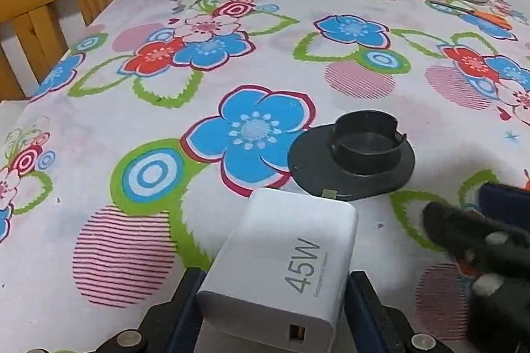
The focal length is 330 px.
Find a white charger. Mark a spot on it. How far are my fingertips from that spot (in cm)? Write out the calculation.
Where the fingertips would meet: at (272, 276), depth ≈ 13.1 cm
White charger: at (273, 286), depth ≈ 10.1 cm
Ahead = object depth - fingertip depth = 10.1 - 13.1 = -3.0 cm
Right of the fingertips ≈ 0.0 cm
Down from the fingertips ≈ -0.5 cm
Straight-line distance = sqrt(ahead^2 + right^2 + down^2) = sqrt((-3.0)^2 + 0.0^2 + (-0.5)^2) = 3.0 cm
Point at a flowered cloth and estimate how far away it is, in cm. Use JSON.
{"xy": [138, 152], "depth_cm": 19.4}
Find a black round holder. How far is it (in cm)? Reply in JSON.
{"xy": [357, 157], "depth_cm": 16.7}
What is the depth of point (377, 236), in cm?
15.3
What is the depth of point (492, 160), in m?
0.18
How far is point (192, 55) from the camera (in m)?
0.27
